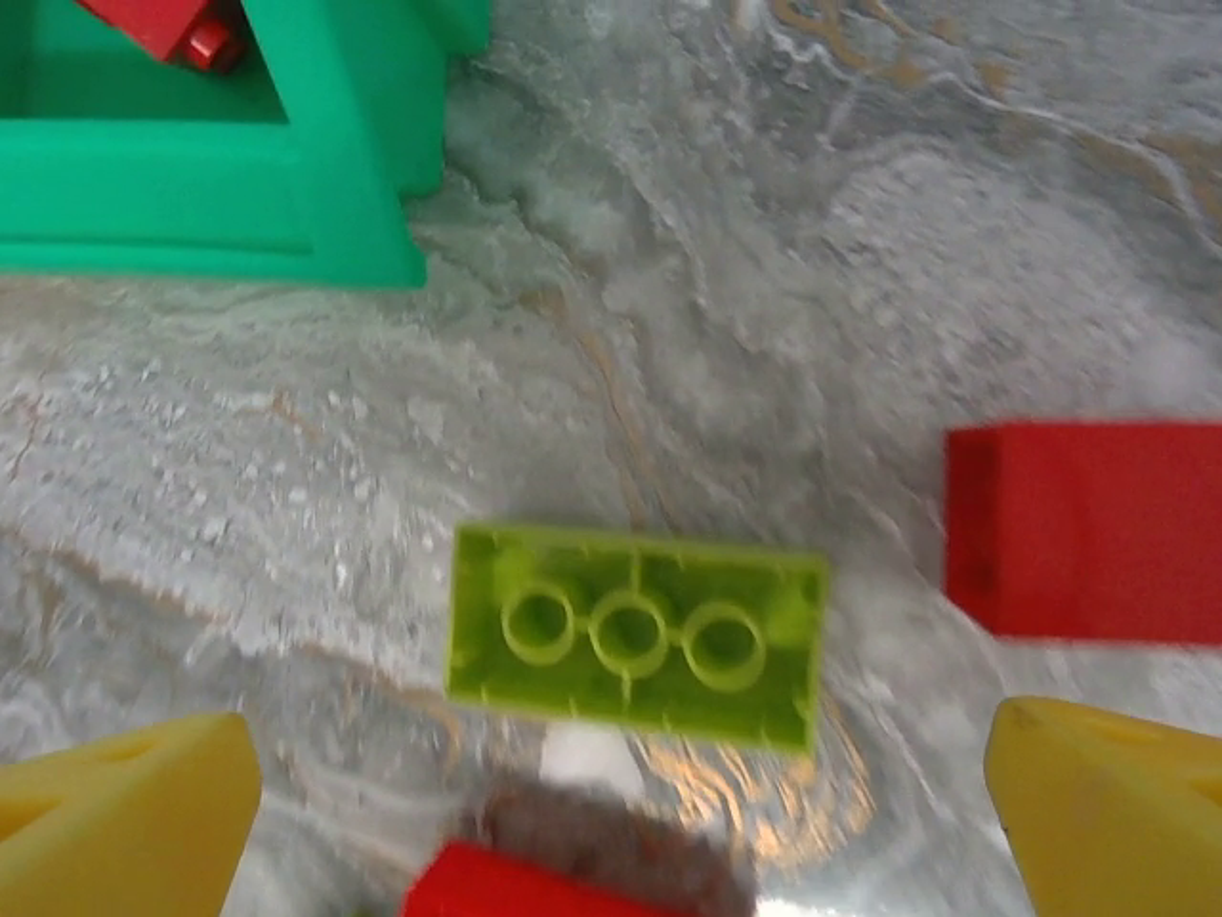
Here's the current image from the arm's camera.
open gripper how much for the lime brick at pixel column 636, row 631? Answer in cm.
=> 3 cm
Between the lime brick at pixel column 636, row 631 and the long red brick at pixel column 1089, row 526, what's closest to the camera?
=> the long red brick
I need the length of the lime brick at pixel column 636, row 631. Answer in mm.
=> 62 mm
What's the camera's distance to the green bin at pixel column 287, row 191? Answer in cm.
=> 11 cm
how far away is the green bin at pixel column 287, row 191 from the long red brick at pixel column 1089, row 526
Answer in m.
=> 0.13 m
